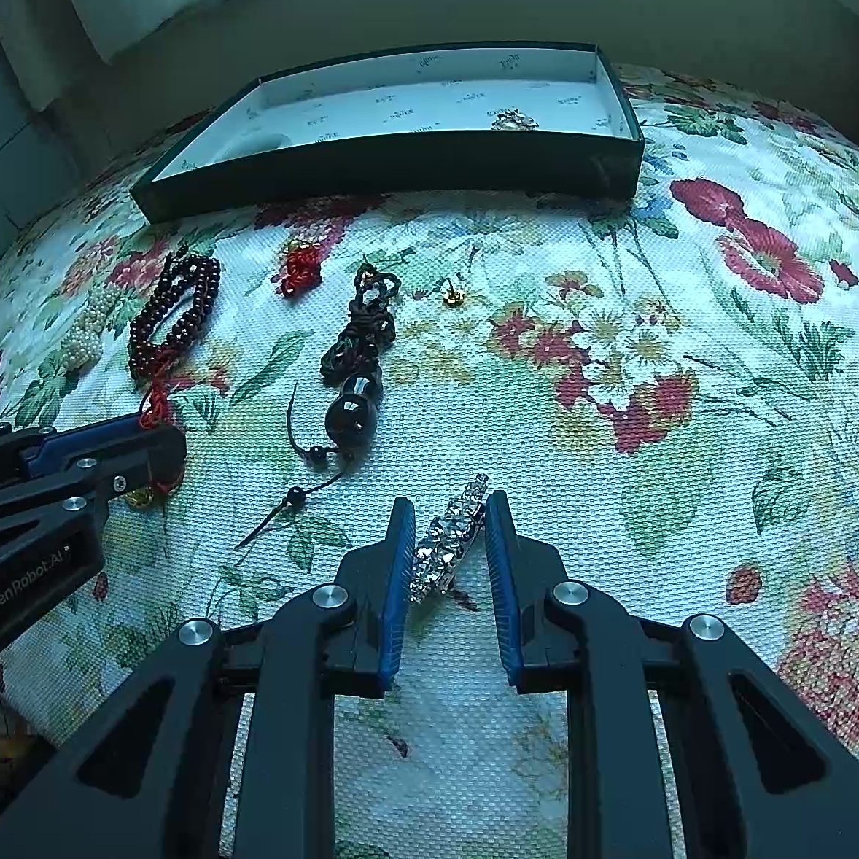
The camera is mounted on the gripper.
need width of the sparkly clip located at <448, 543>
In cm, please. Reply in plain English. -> Probably around 1.3 cm.
